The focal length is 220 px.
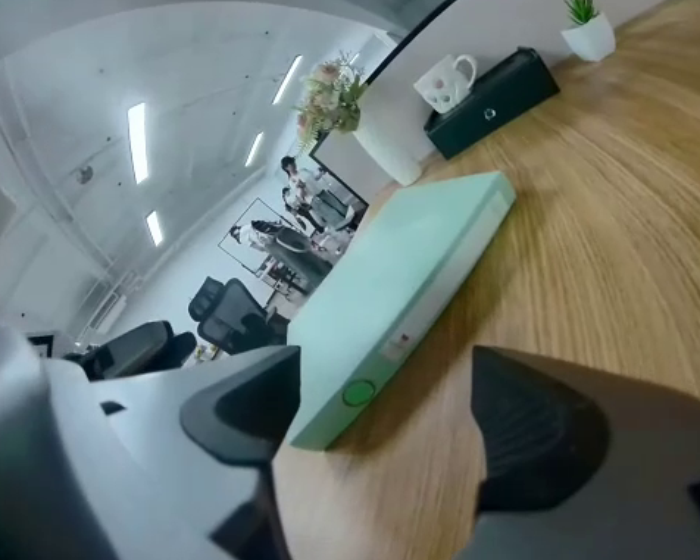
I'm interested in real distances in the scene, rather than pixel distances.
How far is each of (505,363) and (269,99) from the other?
5.50 metres

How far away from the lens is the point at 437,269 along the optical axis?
17.3cm

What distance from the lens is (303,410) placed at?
0.669 ft

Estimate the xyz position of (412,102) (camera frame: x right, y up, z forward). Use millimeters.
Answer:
(135, 403, 390)

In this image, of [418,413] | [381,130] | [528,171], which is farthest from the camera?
[381,130]

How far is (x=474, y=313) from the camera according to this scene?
0.16 meters

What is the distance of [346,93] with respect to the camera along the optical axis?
1.066ft

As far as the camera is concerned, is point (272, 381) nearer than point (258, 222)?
Yes

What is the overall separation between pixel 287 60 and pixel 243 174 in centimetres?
280.1

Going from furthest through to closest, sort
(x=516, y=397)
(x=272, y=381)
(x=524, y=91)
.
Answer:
(x=524, y=91), (x=272, y=381), (x=516, y=397)

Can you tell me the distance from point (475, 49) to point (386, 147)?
29.0 cm

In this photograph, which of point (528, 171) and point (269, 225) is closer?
point (528, 171)

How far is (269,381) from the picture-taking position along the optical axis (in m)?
0.07

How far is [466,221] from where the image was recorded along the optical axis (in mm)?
168

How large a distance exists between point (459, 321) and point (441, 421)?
77 millimetres

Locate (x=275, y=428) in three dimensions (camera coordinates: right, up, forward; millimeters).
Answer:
(-28, -56, 77)

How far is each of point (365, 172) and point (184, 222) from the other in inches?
213.57

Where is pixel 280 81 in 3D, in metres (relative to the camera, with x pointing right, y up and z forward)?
(-1.576, 3.903, 3.356)

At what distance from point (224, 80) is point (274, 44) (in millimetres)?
1066

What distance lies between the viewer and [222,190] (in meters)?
4.70

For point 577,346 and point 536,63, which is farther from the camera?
point 536,63

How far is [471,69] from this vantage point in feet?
0.81

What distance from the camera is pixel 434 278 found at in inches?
6.85
